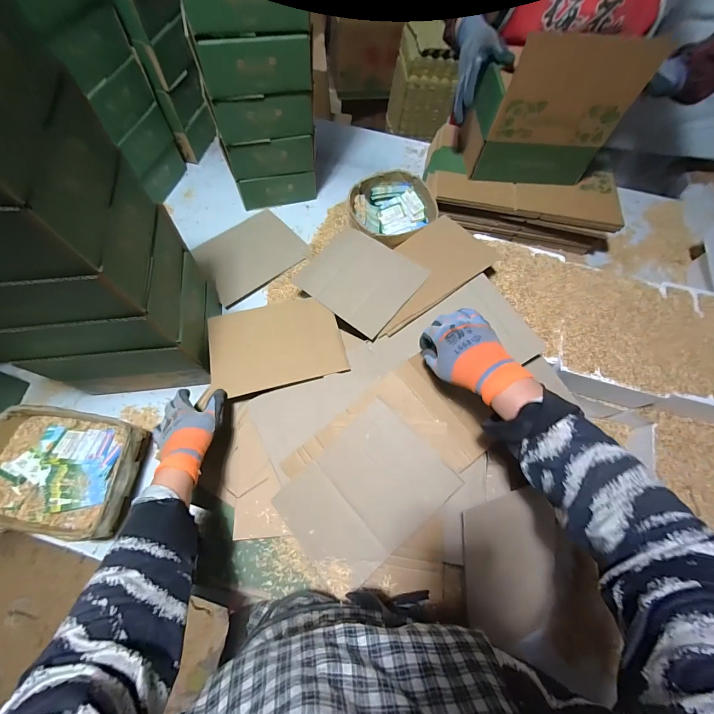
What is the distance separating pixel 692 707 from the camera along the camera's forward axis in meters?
0.194

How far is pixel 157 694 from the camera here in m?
0.280

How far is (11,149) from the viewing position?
0.275 meters

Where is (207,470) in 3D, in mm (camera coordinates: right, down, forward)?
(-252, 191, 563)

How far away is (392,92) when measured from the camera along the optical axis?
5.656 ft

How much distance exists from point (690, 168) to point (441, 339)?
1.704 m

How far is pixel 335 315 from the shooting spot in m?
0.641

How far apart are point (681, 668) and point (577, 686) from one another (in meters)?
0.420

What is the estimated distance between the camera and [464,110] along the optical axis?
70.0 centimetres

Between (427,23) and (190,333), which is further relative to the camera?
(427,23)

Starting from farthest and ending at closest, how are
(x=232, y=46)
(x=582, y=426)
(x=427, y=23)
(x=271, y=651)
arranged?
(x=427, y=23)
(x=232, y=46)
(x=582, y=426)
(x=271, y=651)

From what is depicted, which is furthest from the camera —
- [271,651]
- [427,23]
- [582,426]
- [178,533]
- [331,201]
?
[427,23]

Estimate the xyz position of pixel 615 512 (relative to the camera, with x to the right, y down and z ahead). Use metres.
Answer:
(0.237, 0.142, 0.307)

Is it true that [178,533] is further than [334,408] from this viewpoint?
No

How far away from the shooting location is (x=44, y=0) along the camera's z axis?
0.522 metres

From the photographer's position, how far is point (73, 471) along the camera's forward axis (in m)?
0.546

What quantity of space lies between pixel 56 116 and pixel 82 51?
1.456ft

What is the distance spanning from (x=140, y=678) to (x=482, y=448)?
44.4 cm

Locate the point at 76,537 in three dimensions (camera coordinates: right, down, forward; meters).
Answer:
(-0.418, 0.269, 0.499)

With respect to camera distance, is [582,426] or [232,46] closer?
[582,426]

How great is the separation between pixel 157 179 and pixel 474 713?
1064 millimetres

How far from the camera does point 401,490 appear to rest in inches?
19.35

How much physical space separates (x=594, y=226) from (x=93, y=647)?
3.458ft
